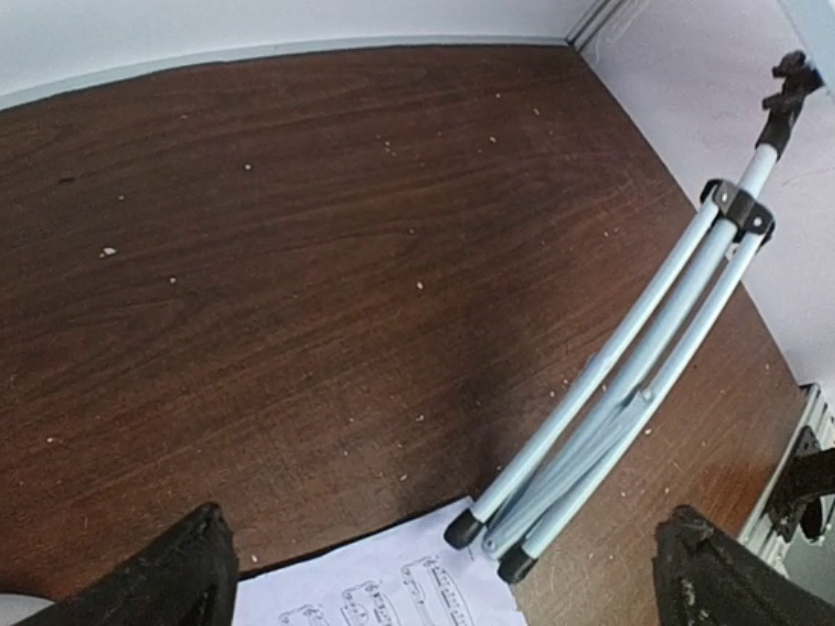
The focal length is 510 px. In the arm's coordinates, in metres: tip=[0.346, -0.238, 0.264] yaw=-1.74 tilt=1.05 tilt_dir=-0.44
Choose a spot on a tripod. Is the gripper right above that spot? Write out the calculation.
Tripod: at (538, 495)
Going straight down, the gripper lands at: (279, 550)
Error right in the image ~ 0.153 m
Error up in the image ~ 0.041 m
Image right, in the arm's axes = (cos(yaw), sin(yaw)) = (cos(-1.74), sin(-1.74)) = (-0.168, -0.986)
Image up, in the arm's axes = (-sin(yaw), cos(yaw)) = (0.986, -0.168)
Move = error right * image right + error up * image up = 0.153 * (-0.168, -0.986) + 0.041 * (0.986, -0.168) = (0.015, -0.158) m
New position = tip + move = (0.346, -0.238) + (0.015, -0.158) = (0.361, -0.396) m
Length of the move = sqrt(0.015**2 + (-0.158)**2) = 0.159 m
Lined up (within 0.02 m)? 0.159 >= 0.02, so no
